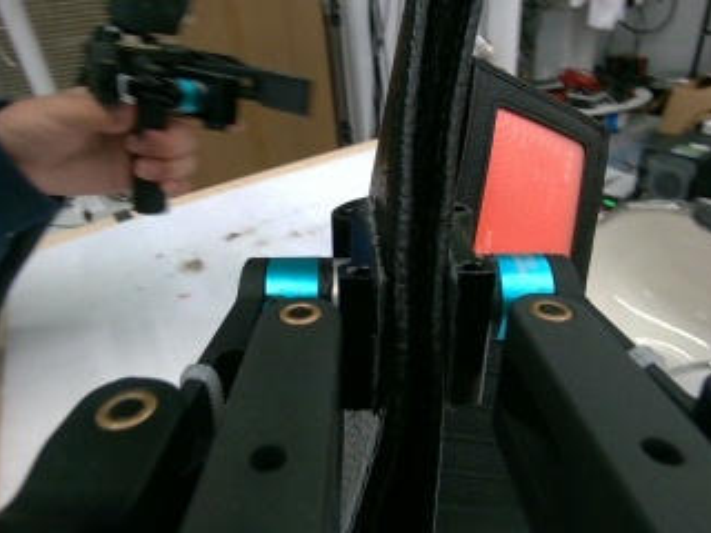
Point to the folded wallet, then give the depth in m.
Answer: (434, 134), 0.09 m
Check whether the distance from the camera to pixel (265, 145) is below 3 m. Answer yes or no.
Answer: Yes
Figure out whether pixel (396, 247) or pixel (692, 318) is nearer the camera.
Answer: Pixel (396, 247) is nearer.
